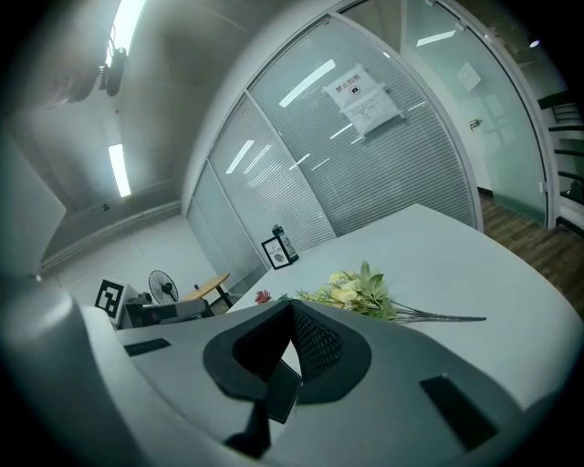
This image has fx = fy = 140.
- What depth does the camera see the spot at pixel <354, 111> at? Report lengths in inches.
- Roughly 27.6in.
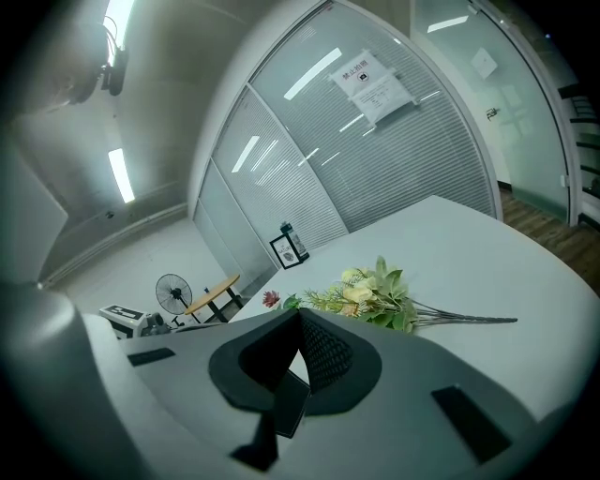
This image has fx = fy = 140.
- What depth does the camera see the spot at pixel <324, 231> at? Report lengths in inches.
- Roughly 48.1in.
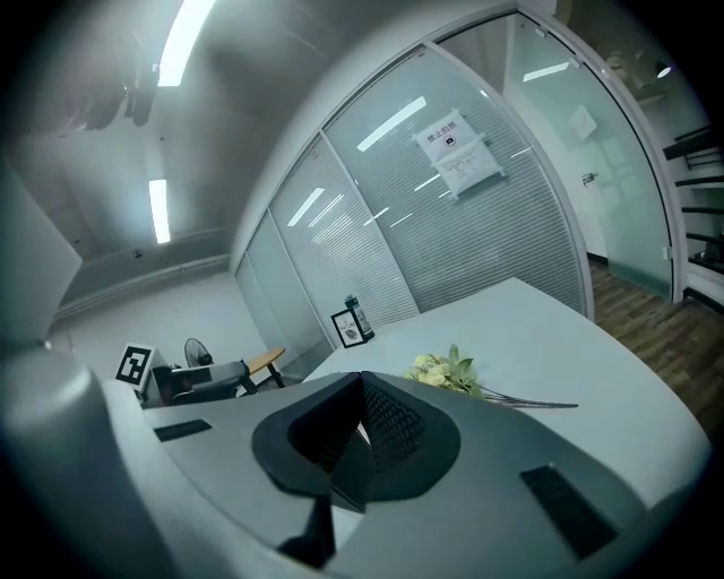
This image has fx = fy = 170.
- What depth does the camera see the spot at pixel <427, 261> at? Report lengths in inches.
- Roughly 41.9in.
